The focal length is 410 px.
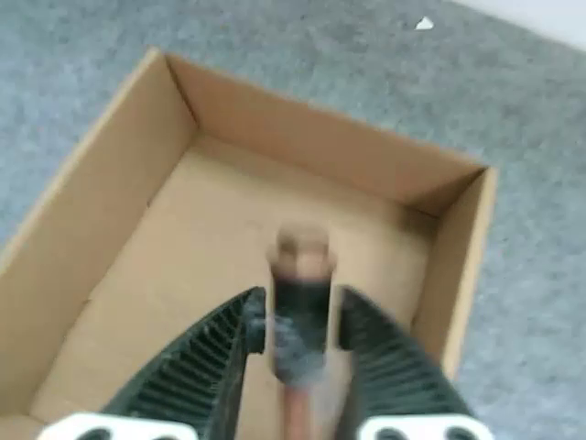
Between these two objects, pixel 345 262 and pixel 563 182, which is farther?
pixel 563 182

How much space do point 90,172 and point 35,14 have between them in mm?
191

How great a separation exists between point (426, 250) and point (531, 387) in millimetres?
76

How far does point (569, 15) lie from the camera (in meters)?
0.254

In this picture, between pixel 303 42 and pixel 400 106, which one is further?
pixel 303 42

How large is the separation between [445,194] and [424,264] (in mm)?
37

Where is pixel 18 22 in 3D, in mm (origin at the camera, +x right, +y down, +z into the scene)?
(-191, -133, 274)

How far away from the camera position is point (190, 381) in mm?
87

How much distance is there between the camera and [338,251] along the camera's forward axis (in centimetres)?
20.9

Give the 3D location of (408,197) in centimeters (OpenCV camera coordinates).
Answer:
(5.3, -1.1, 20.8)

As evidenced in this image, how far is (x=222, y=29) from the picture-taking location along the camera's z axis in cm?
27.4

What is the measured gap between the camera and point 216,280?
201 millimetres

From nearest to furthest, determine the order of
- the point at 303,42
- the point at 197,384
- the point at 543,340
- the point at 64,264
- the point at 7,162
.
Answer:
the point at 197,384 → the point at 64,264 → the point at 543,340 → the point at 7,162 → the point at 303,42

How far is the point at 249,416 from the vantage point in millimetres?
177

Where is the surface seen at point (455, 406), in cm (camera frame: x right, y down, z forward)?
(3.0, 3.6, 8.1)

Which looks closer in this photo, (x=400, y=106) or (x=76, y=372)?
(x=76, y=372)

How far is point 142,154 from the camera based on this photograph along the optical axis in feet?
0.636

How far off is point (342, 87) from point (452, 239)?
0.122 metres

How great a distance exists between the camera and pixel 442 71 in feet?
0.860

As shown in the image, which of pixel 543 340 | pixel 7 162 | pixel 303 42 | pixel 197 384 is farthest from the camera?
pixel 303 42

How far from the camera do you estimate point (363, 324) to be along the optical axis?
11.0cm

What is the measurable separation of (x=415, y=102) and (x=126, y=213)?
0.175 m

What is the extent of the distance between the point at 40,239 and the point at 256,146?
110 millimetres
